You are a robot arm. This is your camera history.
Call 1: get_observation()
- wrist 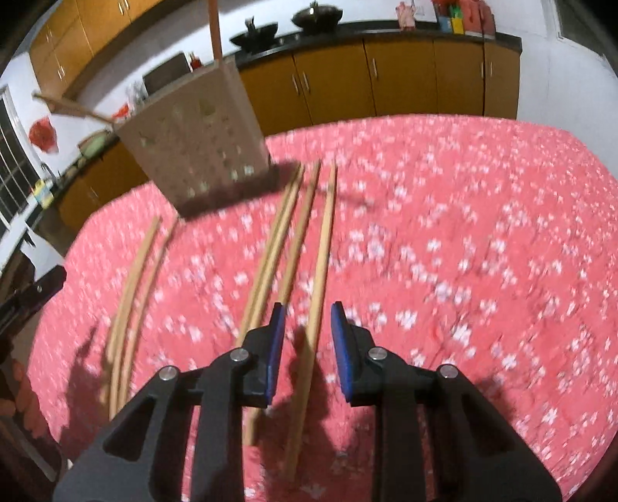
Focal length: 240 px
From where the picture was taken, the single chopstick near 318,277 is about 16 centimeters away.
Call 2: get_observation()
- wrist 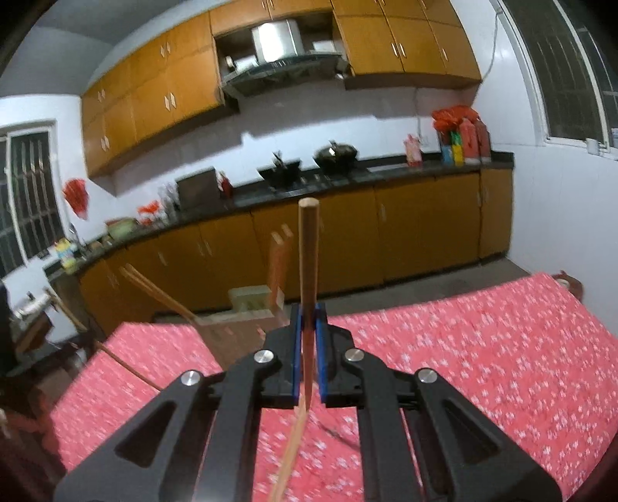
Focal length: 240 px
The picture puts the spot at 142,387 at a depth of 33 centimeters.
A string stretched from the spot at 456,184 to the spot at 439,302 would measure 122 centimeters.
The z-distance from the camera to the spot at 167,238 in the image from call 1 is 24 centimeters.
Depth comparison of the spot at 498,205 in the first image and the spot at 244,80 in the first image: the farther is the spot at 244,80 in the first image.
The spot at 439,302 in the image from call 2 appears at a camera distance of 44 centimeters.
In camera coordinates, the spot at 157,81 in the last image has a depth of 121 centimeters.
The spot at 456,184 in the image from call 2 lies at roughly 128 centimeters from the camera.
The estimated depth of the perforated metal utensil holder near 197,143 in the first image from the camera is 19 centimeters.
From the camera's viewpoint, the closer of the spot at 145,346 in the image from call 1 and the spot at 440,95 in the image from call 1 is the spot at 145,346 in the image from call 1.
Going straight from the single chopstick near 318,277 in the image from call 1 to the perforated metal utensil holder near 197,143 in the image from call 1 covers 16 centimeters.
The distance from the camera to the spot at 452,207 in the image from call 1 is 17 centimeters.
